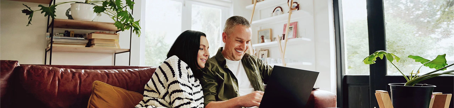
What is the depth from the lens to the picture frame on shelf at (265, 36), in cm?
377.9
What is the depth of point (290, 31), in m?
3.336
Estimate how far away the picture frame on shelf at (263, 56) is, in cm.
375.8
